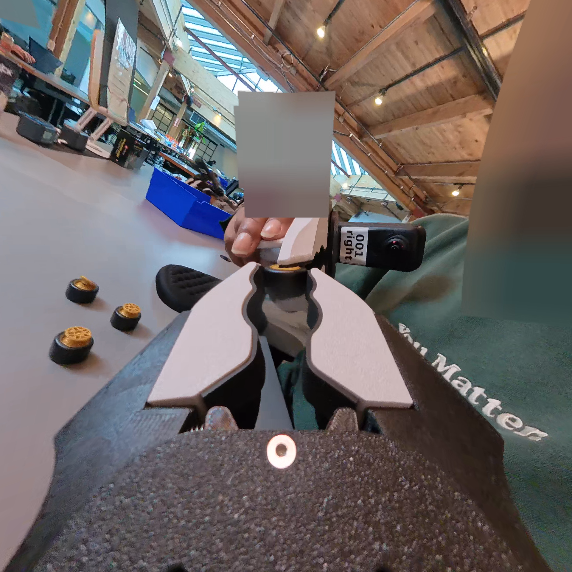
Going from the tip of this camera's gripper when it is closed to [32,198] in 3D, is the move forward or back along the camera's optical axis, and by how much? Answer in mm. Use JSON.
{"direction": "forward", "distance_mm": 206}

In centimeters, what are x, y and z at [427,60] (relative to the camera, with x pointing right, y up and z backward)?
(174.5, 278.5, -297.0)

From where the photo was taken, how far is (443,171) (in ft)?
14.469

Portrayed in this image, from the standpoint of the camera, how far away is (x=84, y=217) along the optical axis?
392mm

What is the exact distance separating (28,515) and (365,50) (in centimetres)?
456.8

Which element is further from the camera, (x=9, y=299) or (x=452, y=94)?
(x=452, y=94)

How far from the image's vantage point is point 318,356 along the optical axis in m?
0.075

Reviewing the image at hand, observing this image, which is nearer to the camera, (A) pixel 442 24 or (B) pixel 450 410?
(B) pixel 450 410

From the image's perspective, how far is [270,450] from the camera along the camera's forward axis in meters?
0.050

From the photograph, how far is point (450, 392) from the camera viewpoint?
6.5 centimetres

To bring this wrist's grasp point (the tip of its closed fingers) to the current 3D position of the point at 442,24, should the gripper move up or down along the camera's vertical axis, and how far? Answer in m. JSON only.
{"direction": "up", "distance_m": 2.734}

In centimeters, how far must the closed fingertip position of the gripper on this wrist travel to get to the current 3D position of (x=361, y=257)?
13.4

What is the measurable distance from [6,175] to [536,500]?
0.674 m

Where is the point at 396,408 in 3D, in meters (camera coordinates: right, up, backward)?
(0.028, -0.031, -0.062)

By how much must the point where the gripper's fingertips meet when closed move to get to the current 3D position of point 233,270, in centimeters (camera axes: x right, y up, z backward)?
(-13.5, 3.2, -47.7)

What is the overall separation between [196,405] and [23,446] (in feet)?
0.480

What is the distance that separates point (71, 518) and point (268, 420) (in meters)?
0.226

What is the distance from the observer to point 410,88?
11.401 feet

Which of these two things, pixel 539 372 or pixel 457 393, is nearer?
pixel 457 393

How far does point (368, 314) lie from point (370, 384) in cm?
3.1

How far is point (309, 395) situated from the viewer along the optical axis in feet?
0.249

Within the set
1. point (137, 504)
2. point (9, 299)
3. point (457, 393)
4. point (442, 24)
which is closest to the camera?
point (137, 504)

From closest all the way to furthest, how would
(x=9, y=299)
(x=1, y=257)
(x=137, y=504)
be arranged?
(x=137, y=504) → (x=9, y=299) → (x=1, y=257)

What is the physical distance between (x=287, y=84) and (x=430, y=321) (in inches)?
218.10

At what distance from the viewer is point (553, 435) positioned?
143 mm

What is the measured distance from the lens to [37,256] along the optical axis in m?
0.254

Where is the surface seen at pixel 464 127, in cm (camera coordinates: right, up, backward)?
(257.6, 227.9, -346.1)
